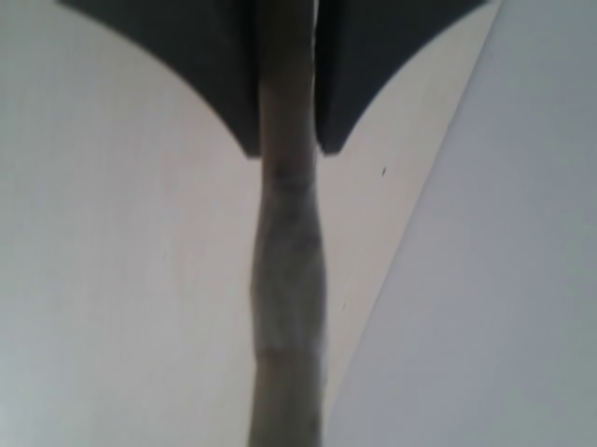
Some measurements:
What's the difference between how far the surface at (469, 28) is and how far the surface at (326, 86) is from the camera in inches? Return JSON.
{"result_in": 6.8}
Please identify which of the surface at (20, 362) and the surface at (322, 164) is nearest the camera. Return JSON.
{"result": "surface at (20, 362)"}
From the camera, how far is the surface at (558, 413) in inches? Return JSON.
{"result_in": 10.2}
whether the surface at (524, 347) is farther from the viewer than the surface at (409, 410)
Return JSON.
{"result": false}
